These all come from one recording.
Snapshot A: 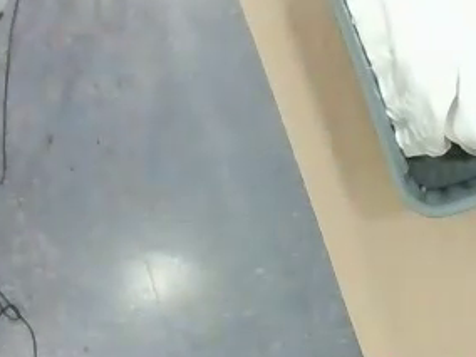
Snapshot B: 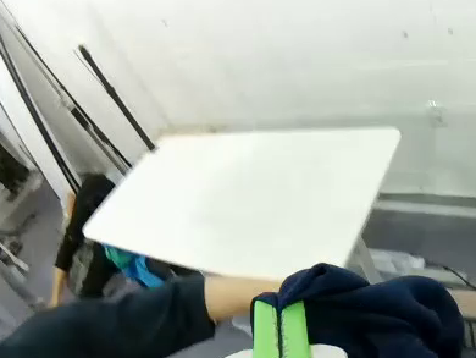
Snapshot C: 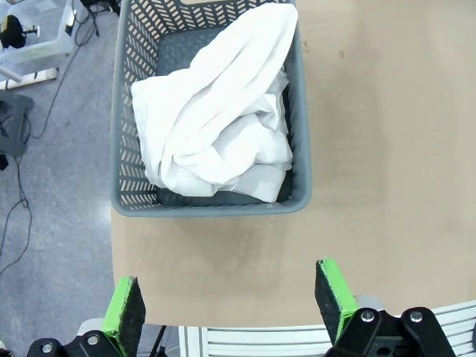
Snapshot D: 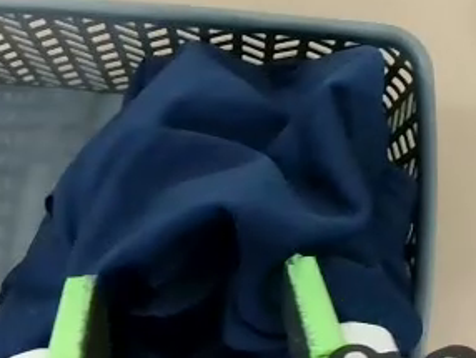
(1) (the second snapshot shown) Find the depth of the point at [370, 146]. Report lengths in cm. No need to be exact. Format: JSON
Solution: {"value_cm": 126}
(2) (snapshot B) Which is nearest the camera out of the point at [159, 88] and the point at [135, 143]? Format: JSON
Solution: {"value": "point at [159, 88]"}
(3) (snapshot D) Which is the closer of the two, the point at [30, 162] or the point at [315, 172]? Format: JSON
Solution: {"value": "point at [315, 172]"}
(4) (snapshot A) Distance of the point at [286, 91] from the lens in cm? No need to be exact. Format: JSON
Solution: {"value_cm": 48}
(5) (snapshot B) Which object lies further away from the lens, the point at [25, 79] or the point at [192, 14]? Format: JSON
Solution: {"value": "point at [25, 79]"}
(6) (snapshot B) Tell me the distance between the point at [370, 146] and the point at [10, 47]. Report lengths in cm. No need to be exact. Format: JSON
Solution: {"value_cm": 286}
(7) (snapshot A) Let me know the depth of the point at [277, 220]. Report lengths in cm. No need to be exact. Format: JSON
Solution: {"value_cm": 138}
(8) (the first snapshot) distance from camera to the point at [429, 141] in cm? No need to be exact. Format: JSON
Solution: {"value_cm": 39}
